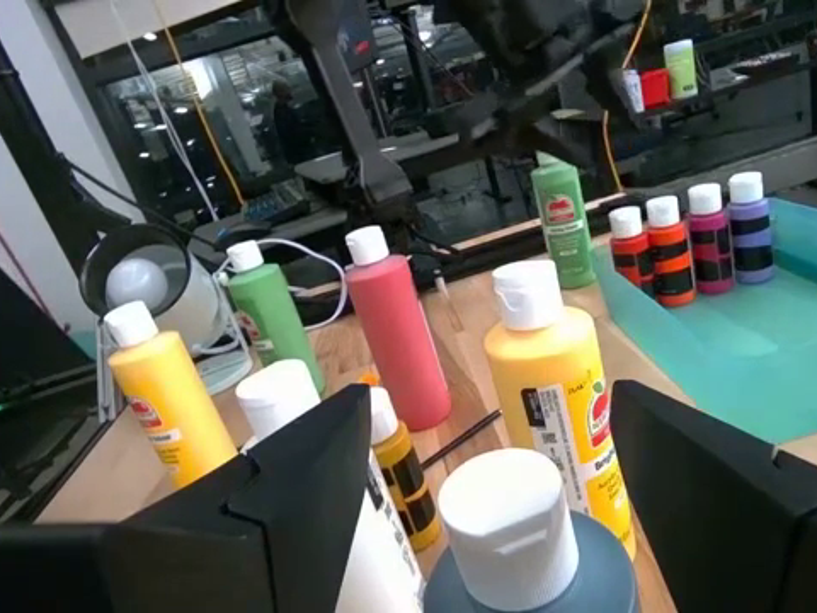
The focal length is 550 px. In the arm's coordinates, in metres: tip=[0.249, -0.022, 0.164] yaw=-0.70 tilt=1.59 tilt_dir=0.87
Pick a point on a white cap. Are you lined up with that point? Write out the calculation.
White cap: at (502, 508)
Going straight down, the gripper lands at: (540, 530)
Error right in the picture ~ -0.007 m
Error up in the picture ~ 0.006 m
Picture right, in the arm's axes = (cos(yaw), sin(yaw)) = (cos(-0.70), sin(-0.70)) = (0.765, -0.644)
Picture up, in the arm's axes = (-sin(yaw), cos(yaw)) = (0.644, 0.765)
Move = error right * picture right + error up * picture up = -0.007 * (0.765, -0.644) + 0.006 * (0.644, 0.765) = (-0.001, 0.009) m
Target = tip + move = (0.249, -0.022) + (-0.001, 0.009) = (0.248, -0.013) m
Length of the move = sqrt((-0.001)**2 + 0.009**2) = 0.009 m
Lined up (within 0.02 m)? 0.009 < 0.02, so yes
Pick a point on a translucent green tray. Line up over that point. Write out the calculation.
Translucent green tray: at (799, 355)
Going straight down, the gripper lands at: (540, 530)
Error right in the picture ~ 0.150 m
Error up in the picture ~ 0.174 m
Picture right, in the arm's axes = (cos(yaw), sin(yaw)) = (cos(-0.70), sin(-0.70)) = (0.765, -0.644)
Picture up, in the arm's axes = (-sin(yaw), cos(yaw)) = (0.644, 0.765)
Move = error right * picture right + error up * picture up = 0.150 * (0.765, -0.644) + 0.174 * (0.644, 0.765) = (0.227, 0.037) m
Target = tip + move = (0.249, -0.022) + (0.227, 0.037) = (0.476, 0.015) m
Length of the move = sqrt(0.227**2 + 0.037**2) = 0.230 m
Lined up to begin with (within 0.02 m)? 0.230 >= 0.02, so no
